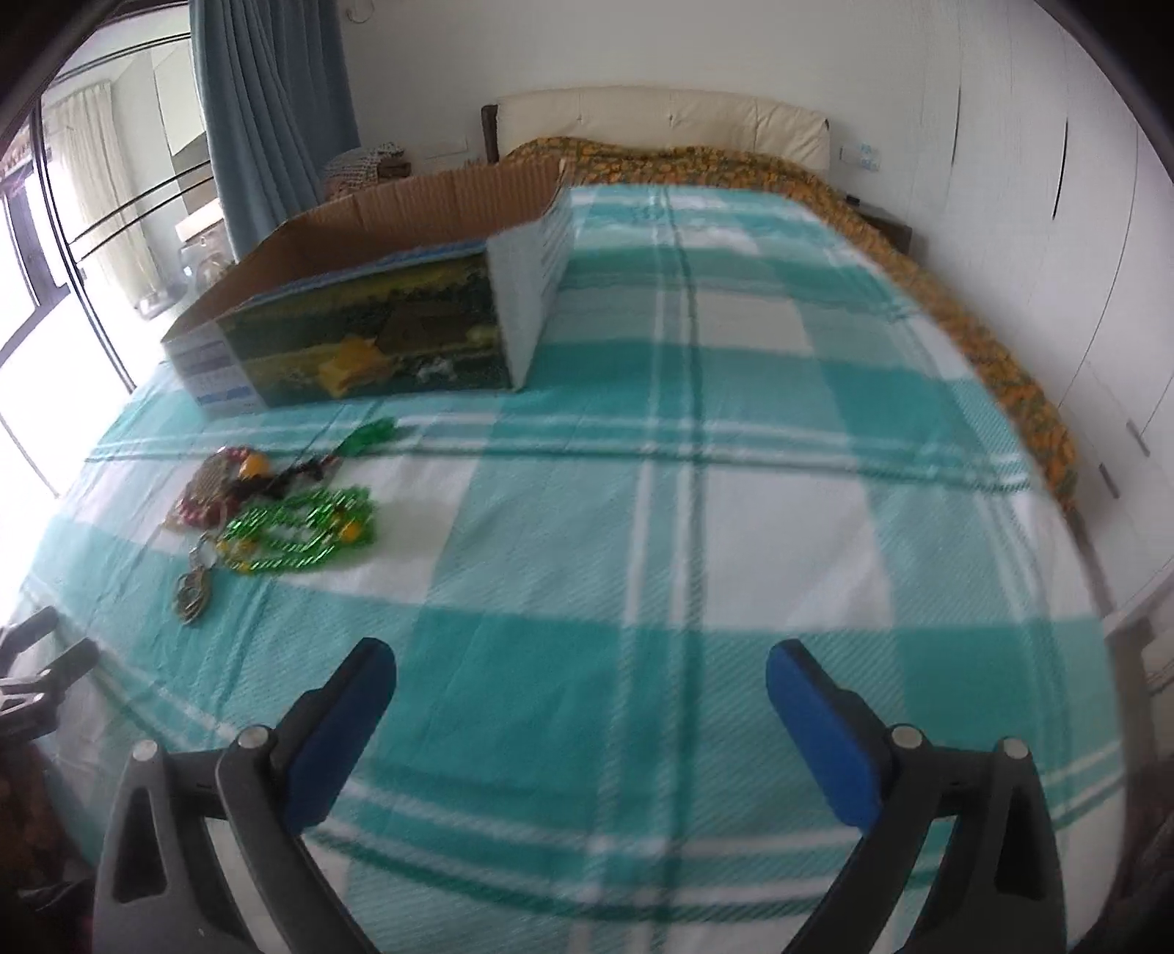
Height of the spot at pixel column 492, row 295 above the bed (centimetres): 5.7
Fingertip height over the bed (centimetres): 1.8
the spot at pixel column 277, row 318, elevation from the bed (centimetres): 6.8
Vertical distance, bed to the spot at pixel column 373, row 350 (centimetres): 3.5
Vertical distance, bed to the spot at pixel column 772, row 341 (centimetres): 0.0
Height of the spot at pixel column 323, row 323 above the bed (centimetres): 5.8
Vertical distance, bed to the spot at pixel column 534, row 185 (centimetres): 7.3
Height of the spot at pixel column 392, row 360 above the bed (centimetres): 2.7
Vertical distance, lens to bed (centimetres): 14.2
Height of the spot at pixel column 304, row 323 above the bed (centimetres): 6.0
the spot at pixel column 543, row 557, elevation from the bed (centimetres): 0.0
